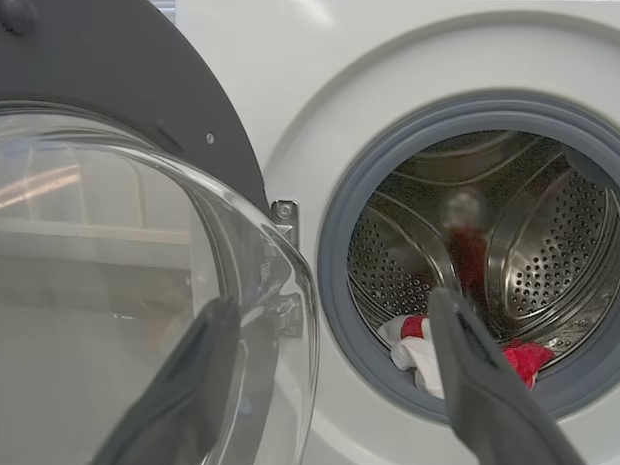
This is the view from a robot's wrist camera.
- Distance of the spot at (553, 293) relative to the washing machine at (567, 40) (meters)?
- 0.497 metres.
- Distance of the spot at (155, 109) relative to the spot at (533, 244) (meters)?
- 0.644 metres.
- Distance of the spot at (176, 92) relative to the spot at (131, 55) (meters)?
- 0.038 metres.
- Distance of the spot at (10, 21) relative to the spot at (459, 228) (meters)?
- 0.673 metres.
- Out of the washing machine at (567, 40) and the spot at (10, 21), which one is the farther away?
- The washing machine at (567, 40).
